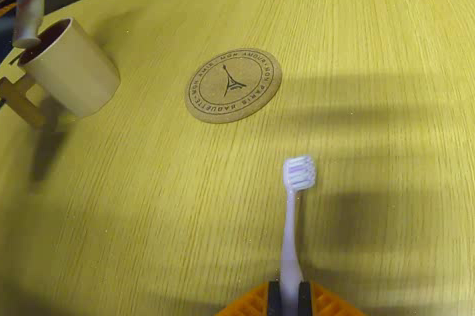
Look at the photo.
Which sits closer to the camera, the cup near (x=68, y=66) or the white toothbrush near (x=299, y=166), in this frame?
The white toothbrush
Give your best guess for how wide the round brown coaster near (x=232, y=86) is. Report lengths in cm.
9.2 cm
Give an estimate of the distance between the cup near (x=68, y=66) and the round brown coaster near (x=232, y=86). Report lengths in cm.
16.7 cm
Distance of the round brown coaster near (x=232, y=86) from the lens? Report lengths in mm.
283 mm
